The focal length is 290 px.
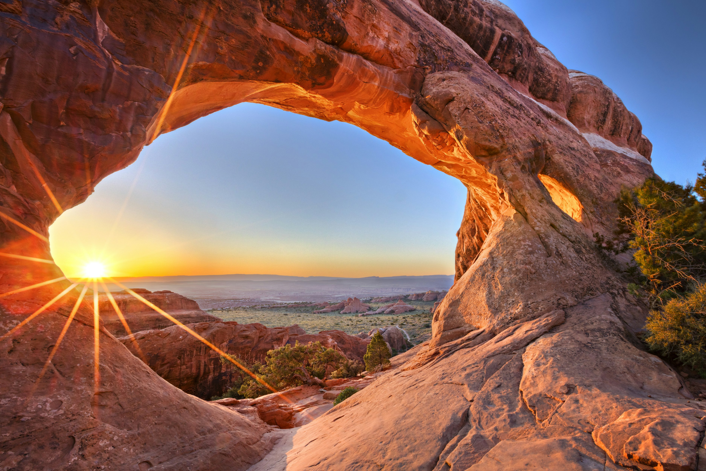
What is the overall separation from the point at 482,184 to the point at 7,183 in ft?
61.7

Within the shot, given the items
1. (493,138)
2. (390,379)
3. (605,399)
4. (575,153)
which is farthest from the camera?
(575,153)

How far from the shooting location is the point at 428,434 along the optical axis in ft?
18.1

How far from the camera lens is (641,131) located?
1044 inches

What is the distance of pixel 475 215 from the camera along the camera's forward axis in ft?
71.8

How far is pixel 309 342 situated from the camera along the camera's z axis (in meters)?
29.0

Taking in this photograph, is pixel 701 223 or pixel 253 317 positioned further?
pixel 253 317

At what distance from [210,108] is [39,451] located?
11843 mm

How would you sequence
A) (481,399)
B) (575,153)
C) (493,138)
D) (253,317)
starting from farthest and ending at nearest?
(253,317), (575,153), (493,138), (481,399)

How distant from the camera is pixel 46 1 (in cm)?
655

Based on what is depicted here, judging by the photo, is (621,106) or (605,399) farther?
(621,106)

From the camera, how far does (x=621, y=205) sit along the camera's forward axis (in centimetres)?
1287

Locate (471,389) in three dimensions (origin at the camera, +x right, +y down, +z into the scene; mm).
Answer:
(2702, 3492, 6491)

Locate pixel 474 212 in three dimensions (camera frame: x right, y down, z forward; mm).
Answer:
(9361, -1766, 21882)

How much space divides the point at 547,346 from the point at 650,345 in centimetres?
301

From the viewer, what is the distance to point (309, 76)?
38.6 feet

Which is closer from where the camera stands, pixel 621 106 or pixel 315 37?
pixel 315 37

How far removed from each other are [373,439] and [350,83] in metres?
12.9

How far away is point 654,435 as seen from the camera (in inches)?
152

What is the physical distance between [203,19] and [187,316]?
1088 inches

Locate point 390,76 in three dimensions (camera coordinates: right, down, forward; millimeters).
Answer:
(1781, -7469, 13439)

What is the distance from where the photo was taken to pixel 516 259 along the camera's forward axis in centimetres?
1009

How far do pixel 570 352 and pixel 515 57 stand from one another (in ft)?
69.5
